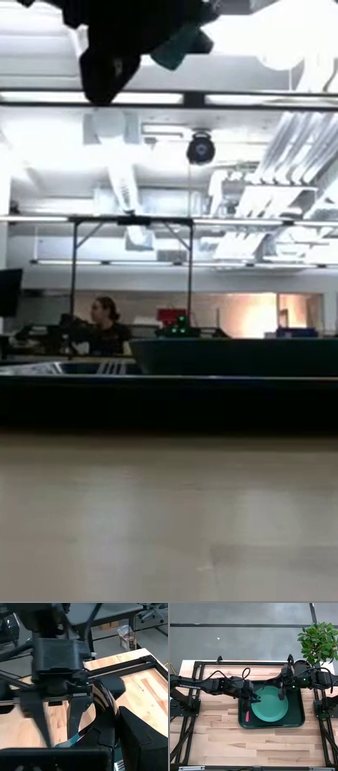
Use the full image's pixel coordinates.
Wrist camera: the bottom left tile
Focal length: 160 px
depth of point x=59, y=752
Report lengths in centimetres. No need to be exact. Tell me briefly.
Seen from the camera, point x=59, y=752 lies at a depth of 4 cm.

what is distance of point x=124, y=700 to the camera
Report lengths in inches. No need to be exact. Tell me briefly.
The depth of point x=124, y=700 is 23 in.

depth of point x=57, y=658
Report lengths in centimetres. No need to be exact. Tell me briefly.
Along the camera's viewing axis, point x=57, y=658 is 19 cm out.

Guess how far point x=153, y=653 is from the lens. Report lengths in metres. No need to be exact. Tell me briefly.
Measured from the camera, point x=153, y=653 is 2.36 m away.

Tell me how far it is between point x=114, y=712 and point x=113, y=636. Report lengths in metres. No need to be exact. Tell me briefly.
From point x=114, y=712 to point x=113, y=636 it is 3.05 m.

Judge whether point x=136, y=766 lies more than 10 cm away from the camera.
no

